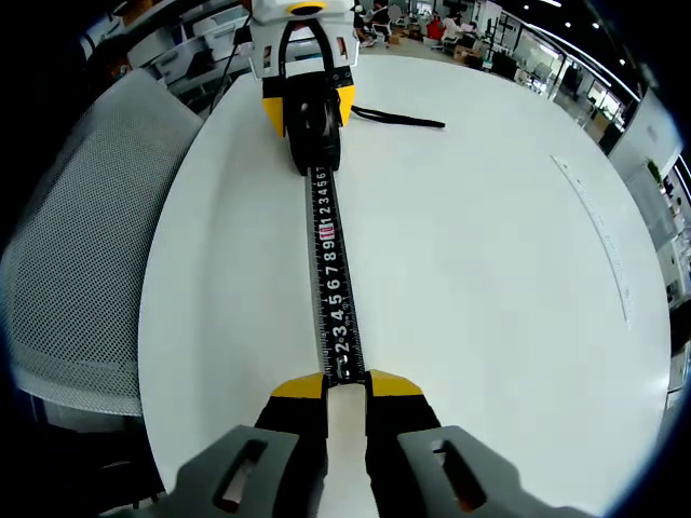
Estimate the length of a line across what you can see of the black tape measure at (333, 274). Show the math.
Real size ≈ 2.3 cm
Endpoints: (313, 278), (348, 272)
Size in the image = √((348 − 313)² + (278 − 272)²) = 36 px
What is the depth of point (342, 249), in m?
0.153
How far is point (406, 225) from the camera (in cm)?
17.4
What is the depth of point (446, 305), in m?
0.147
